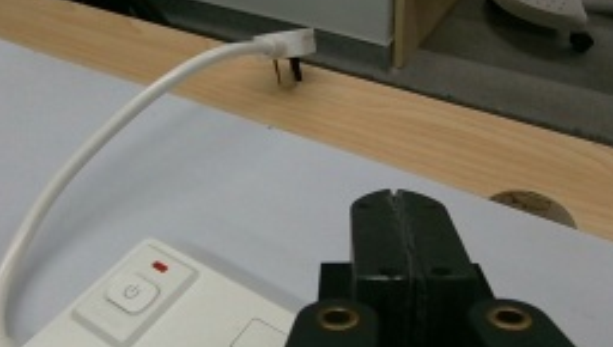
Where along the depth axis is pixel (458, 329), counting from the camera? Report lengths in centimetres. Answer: 7.4 cm or so.
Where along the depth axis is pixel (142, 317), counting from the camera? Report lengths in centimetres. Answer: 18.3 cm or so.
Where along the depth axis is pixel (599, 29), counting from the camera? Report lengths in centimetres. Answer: 157.6 cm or so.
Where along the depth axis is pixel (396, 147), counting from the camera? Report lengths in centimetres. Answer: 31.5 cm or so.
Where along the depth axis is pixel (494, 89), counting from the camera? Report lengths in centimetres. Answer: 136.8 cm or so.
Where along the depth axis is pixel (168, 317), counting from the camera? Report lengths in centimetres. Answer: 18.3 cm or so.
